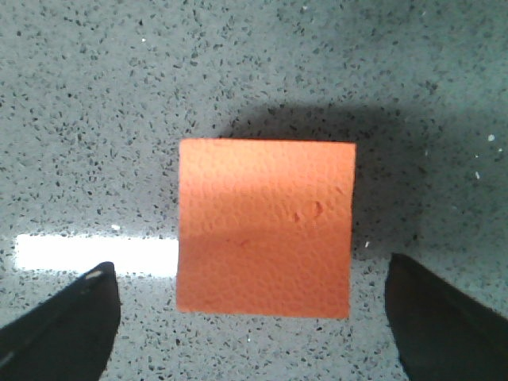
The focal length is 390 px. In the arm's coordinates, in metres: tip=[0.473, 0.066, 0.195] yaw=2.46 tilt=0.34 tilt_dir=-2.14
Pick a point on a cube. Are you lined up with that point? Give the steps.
Cube: pixel (267, 226)
Spot straight below the gripper: (262, 273)
Offset right in the picture ~ 0.002 m
Offset up in the picture ~ 0.015 m
Picture right, in the arm's axes = (cos(yaw), sin(yaw)) = (cos(2.46), sin(2.46)) = (-0.777, 0.630)
Picture up, in the arm's axes = (-sin(yaw), cos(yaw)) = (-0.630, -0.777)
Move = offset right * picture right + offset up * picture up = 0.002 * (-0.777, 0.630) + 0.015 * (-0.630, -0.777) = (-0.011, -0.010) m
Goal = tip + move = (0.473, 0.066) + (-0.011, -0.010) = (0.462, 0.056) m
Length of the move = sqrt((-0.011)**2 + (-0.010)**2) = 0.015 m
Lined up (within 0.02 m)? 0.015 < 0.02, so yes
